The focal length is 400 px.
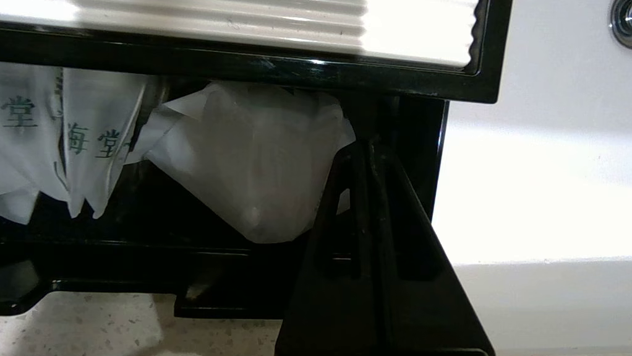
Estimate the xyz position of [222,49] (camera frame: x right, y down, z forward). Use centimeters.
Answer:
(-2.4, -3.3, 10.3)

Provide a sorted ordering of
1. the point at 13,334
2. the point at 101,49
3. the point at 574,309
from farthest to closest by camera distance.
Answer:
the point at 574,309, the point at 13,334, the point at 101,49

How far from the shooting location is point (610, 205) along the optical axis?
0.338 m

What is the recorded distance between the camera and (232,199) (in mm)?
140

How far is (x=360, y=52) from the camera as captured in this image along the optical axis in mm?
109

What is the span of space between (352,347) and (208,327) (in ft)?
0.454

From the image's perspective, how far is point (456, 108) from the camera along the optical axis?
30.8 cm

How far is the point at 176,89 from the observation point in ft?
0.447

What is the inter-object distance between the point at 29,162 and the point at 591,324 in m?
0.320

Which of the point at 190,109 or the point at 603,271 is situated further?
the point at 603,271

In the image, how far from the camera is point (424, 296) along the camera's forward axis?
0.078 m

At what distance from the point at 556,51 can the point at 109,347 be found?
36.2cm

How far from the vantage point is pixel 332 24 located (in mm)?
106

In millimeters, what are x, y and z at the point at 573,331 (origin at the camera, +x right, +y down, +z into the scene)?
(166, 99, 250)

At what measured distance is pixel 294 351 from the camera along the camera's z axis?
6.9 centimetres

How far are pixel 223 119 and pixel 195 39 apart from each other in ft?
0.105

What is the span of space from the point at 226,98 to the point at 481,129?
24.6 cm

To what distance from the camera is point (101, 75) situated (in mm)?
125

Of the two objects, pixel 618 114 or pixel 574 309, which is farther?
pixel 618 114

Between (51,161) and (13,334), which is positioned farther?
(13,334)

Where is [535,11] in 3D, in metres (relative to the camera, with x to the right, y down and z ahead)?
(0.170, -0.129, 0.301)

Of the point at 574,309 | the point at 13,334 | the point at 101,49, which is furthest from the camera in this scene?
the point at 574,309

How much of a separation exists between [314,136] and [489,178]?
234mm
